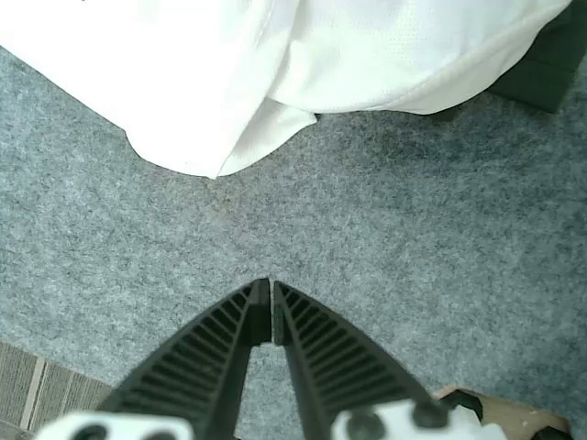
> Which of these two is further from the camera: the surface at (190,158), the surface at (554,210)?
the surface at (554,210)
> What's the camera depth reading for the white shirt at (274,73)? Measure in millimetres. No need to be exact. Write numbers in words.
one hundred forty-three millimetres
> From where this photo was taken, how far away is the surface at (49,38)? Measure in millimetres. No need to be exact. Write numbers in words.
one hundred thirty-six millimetres
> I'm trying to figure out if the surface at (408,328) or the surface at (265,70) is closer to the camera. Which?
the surface at (265,70)
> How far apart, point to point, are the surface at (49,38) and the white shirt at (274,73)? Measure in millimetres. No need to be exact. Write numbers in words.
seventy-five millimetres
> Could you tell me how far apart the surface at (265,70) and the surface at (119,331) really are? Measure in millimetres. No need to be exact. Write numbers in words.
one hundred seventy-seven millimetres
